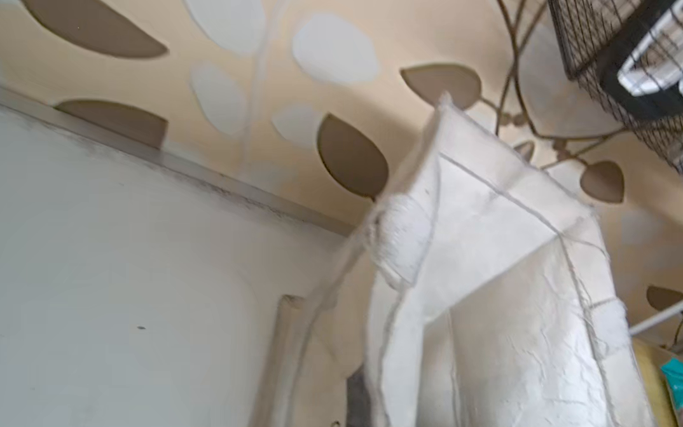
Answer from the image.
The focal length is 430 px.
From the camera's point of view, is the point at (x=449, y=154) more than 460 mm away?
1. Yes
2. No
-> 2.
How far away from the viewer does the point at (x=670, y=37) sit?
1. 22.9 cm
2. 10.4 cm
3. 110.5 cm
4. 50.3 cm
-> 1.
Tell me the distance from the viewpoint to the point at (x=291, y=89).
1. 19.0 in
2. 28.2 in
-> 1.
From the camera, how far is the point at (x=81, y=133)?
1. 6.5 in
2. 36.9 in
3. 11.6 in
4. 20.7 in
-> 4.
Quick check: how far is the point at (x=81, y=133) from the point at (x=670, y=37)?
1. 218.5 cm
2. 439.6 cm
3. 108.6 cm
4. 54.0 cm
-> 4.
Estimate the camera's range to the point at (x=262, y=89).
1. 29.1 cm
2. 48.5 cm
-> 2.
